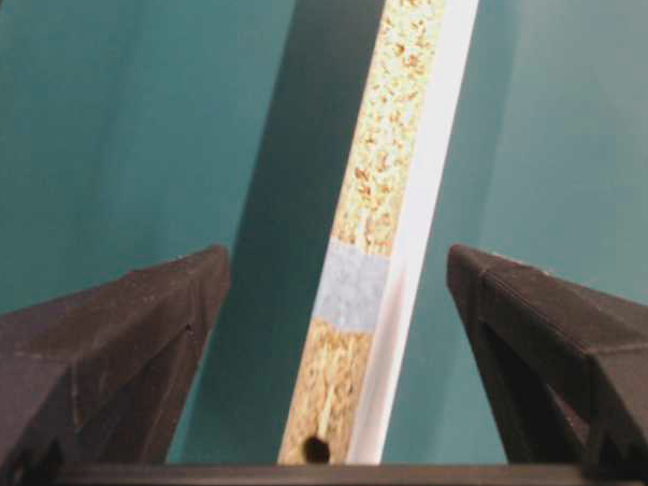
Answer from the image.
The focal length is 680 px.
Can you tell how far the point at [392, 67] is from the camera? 17.8 centimetres.
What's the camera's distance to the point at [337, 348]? 16.9 centimetres.
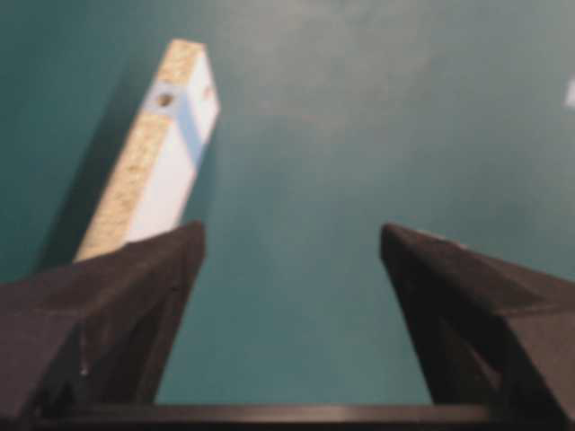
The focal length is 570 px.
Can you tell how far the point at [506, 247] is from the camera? 30.0 centimetres.
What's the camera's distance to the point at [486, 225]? 30.5 centimetres.
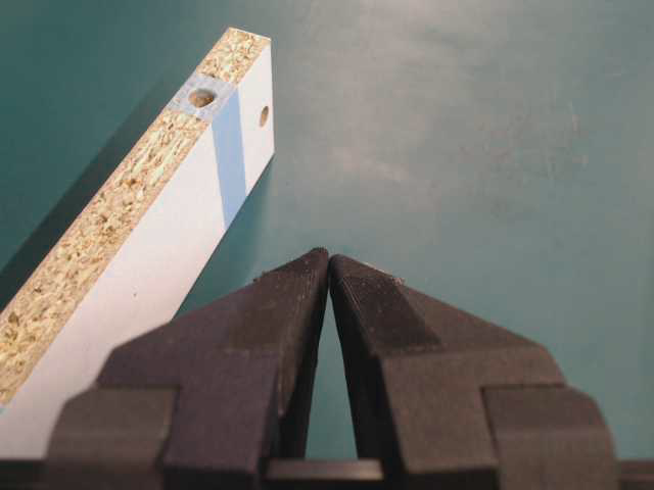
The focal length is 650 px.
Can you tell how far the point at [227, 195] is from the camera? 23.3 centimetres.
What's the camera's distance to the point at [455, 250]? 24.5 centimetres.
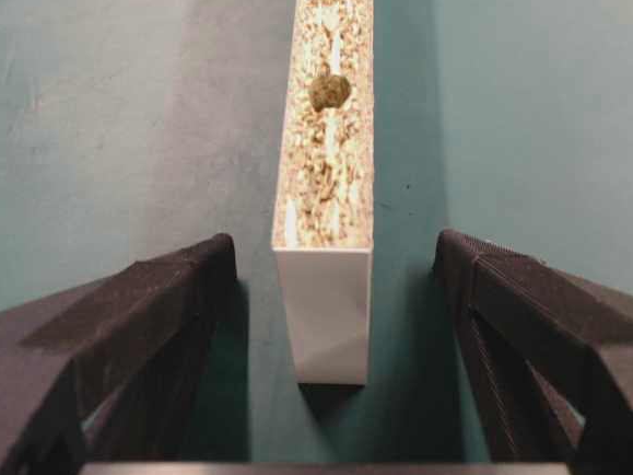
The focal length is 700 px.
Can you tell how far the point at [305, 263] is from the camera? 10.9 centimetres.
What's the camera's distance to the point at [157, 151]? 19.8 centimetres.
